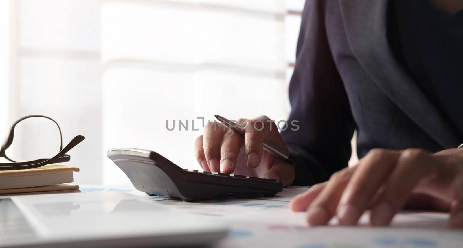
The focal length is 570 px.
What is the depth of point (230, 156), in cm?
64.4
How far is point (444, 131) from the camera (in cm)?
76.6
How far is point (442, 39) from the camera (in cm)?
77.5
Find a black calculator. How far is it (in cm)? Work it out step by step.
Pixel: (184, 180)
Edges: (107, 155), (282, 189)
Size in pixels = √((282 − 107)² + (189 − 155)²) = 178 px
Real size ≈ 17.5 cm
Depth = focal length × real size ÷ size in pixels = 570 × 17.5 ÷ 178 = 56.0 cm
